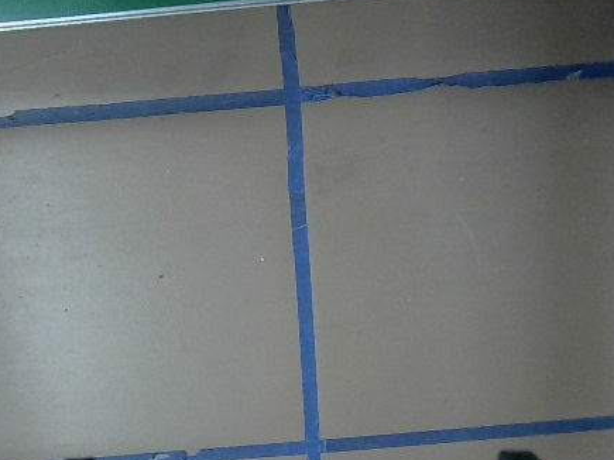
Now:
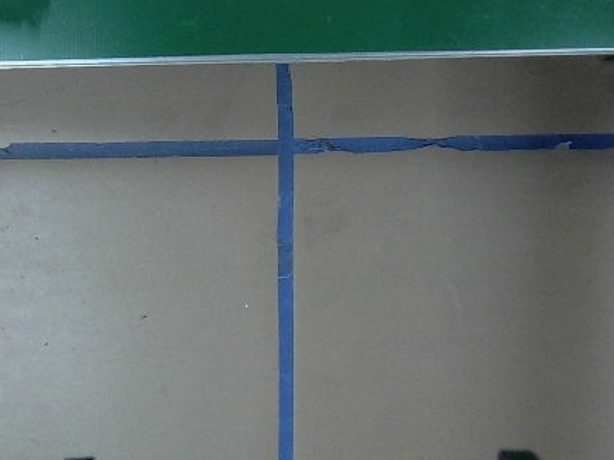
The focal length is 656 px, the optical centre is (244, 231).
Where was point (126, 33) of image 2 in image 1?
out of view
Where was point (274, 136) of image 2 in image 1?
[279, 85]
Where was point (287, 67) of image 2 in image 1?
[287, 12]
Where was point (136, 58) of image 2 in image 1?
[135, 9]
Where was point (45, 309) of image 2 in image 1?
[62, 275]
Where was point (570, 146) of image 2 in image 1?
[581, 75]
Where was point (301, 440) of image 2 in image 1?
[325, 390]
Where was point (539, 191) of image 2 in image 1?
[552, 124]
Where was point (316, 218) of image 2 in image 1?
[327, 166]
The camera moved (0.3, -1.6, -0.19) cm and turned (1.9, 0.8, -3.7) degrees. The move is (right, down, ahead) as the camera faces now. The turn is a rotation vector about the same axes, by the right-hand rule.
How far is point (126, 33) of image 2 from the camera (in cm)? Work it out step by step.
Same point in image 1: out of view, so can't triangulate
Depth ≈ 33.8 cm
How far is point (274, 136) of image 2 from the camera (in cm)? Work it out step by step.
Same point in image 1: (279, 85)
Lens distortion: small
With the camera's turn undone = (279, 85) rotated by (-1.9, -0.8, 3.7) degrees = (278, 110)
Disparity in y = 110 - 136 = -26 px
Pixels from centre = 110 - 231 = -121 px
Depth = (focal length · move down - pixels from centre · move ahead) / disparity = (656 · (-1.6) - (-121) · (-0.19)) / (-26) = (-1049.6 - 22.99) / (-26) = -1072.59 / (-26) = 41.3 cm
